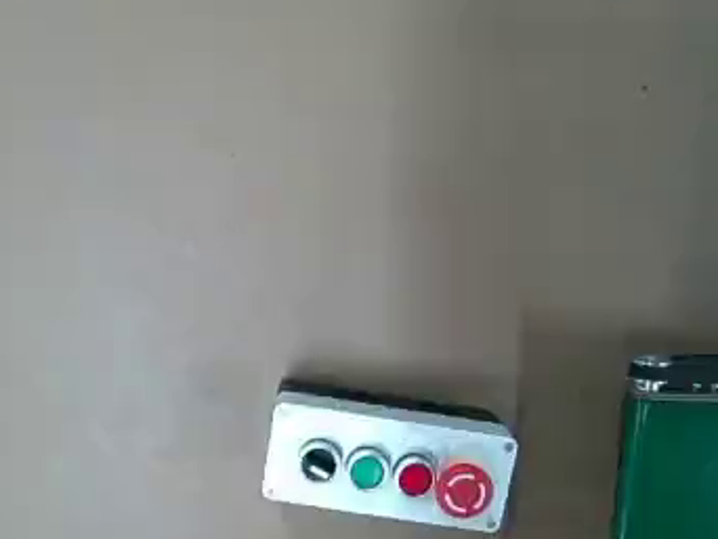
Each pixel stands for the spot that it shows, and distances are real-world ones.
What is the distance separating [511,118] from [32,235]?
359 mm

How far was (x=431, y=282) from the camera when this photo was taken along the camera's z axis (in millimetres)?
612

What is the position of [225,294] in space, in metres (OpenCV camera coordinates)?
(-0.100, 0.019, 0.604)

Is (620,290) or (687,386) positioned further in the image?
(620,290)

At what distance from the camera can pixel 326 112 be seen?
594 millimetres

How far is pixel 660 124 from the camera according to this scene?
61.0 cm

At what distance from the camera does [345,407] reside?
0.564 metres

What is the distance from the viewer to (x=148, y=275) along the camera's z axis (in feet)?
1.964

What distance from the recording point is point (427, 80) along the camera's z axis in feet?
1.956

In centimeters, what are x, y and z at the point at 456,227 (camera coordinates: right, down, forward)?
(7.1, -3.0, 60.9)

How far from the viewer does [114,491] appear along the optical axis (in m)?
0.615

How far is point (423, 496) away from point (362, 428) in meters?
0.062

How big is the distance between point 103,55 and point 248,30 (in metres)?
0.104

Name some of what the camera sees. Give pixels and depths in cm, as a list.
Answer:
- control box [391,460]: 55.4 cm

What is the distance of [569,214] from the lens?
2.013 ft

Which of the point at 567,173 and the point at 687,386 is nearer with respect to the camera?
the point at 687,386

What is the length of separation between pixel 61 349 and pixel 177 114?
195 mm
